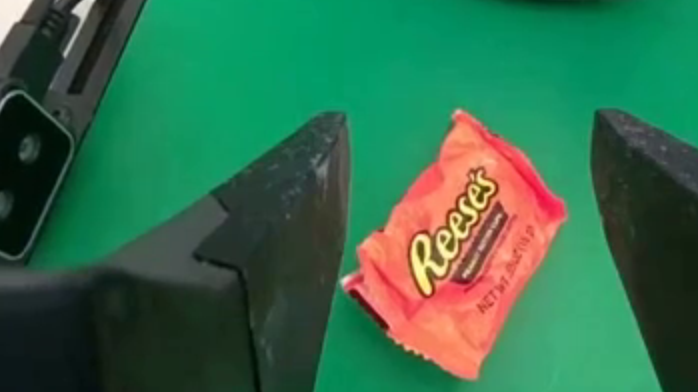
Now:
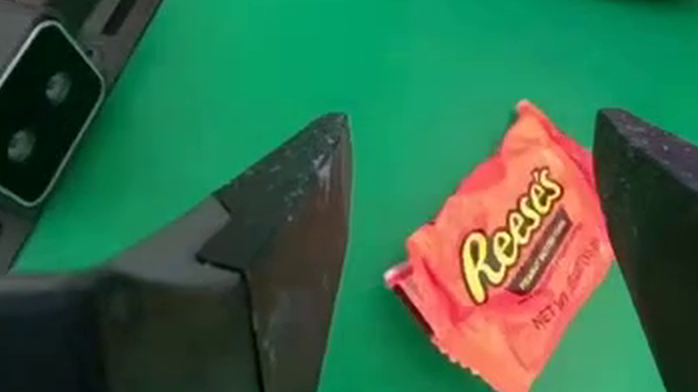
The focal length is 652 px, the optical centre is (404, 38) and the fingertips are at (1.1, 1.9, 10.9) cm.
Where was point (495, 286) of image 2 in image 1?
[440, 279]
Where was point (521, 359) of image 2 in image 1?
[470, 340]
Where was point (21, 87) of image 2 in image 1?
out of view
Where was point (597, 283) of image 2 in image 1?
[534, 266]
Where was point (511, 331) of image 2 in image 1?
[459, 317]
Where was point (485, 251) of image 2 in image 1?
[429, 249]
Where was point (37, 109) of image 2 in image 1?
[11, 170]
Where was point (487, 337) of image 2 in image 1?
[437, 325]
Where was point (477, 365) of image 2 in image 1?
[429, 350]
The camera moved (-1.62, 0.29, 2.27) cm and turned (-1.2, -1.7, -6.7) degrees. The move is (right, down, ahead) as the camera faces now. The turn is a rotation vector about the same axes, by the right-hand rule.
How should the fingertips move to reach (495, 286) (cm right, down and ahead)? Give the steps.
Match in image 1: (440, 279)
Lens distortion: small
With the camera's turn undone = (440, 279) rotated by (1.2, 1.7, 6.7) degrees = (432, 268)
Disparity in x = 432 - 495 = -63 px
Pixels from centre = 432 - 404 = 28 px
Depth = (focal length * move right - pixels from centre * move ahead) / disparity = (652 * (-1.62) - 28 * 2.27) / (-63) = (-1056.24 - 63.56) / (-63) = -1119.8 / (-63) = 17.8 cm
Right of the camera = (x - centre x) * depth / focal length = (495 - 404) * 17.8 / 652 = 2.5 cm
Down from the camera = (y - centre y) * depth / focal length = (286 - 38) * 17.8 / 652 = 6.8 cm
From the fingertips = (right, down, depth) - fingertips = (2.5, 6.8, 17.8) - (1.1, 1.9, 10.9) = (1.4, 4.9, 6.9) cm
Between the fingers? no
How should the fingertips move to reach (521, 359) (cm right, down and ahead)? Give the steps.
Match in image 1: (470, 340)
Lens distortion: small
With the camera's turn undone = (470, 340) rotated by (1.2, 1.7, 6.7) degrees = (454, 331)
Disparity in x = 454 - 521 = -67 px
Pixels from centre = 454 - 404 = 50 px
Depth = (focal length * move right - pixels from centre * move ahead) / disparity = (652 * (-1.62) - 50 * 2.27) / (-67) = (-1056.24 - 113.5) / (-67) = -1169.74 / (-67) = 17.5 cm
Right of the camera = (x - centre x) * depth / focal length = (521 - 404) * 17.5 / 652 = 3.1 cm
Down from the camera = (y - centre y) * depth / focal length = (359 - 38) * 17.5 / 652 = 8.6 cm
From the fingertips = (right, down, depth) - fingertips = (3.1, 8.6, 17.5) - (1.1, 1.9, 10.9) = (2.0, 6.7, 6.6) cm
Between the fingers? no
